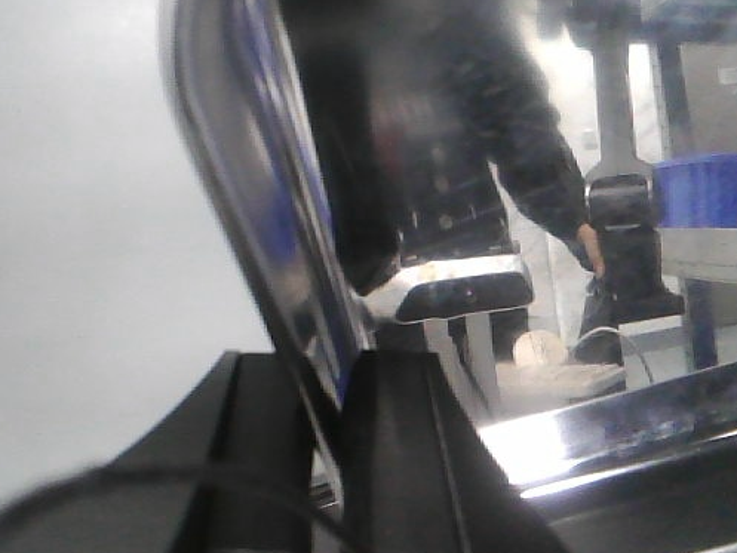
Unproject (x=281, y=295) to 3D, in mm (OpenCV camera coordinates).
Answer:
(-14, 3, 113)

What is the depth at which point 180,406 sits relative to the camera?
9.6 centimetres

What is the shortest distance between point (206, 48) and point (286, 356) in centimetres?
9.6

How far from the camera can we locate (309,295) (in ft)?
0.415

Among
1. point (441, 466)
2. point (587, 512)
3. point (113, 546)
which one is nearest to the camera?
point (113, 546)

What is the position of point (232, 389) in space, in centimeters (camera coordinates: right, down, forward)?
(-1.9, 1.6, 10.0)

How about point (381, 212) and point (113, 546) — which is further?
point (381, 212)

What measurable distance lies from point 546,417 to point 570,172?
0.084m

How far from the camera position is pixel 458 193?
0.648 ft

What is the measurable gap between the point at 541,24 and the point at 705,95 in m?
0.059

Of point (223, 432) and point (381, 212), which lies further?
point (381, 212)

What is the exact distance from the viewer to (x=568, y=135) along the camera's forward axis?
0.202m

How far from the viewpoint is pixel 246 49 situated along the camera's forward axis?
15.8 cm

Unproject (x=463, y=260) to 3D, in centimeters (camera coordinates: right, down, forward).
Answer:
(2.6, -0.5, 20.7)

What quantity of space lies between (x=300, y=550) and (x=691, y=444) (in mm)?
206

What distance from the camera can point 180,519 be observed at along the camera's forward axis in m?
0.068

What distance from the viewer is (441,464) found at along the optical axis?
8.8 centimetres

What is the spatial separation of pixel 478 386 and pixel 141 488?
0.177 meters

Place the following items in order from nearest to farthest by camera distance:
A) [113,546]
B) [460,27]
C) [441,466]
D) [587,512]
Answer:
1. [113,546]
2. [441,466]
3. [460,27]
4. [587,512]

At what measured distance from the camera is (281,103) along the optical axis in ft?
0.536

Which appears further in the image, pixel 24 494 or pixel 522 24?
pixel 24 494

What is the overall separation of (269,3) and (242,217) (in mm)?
56

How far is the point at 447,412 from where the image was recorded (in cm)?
10.0
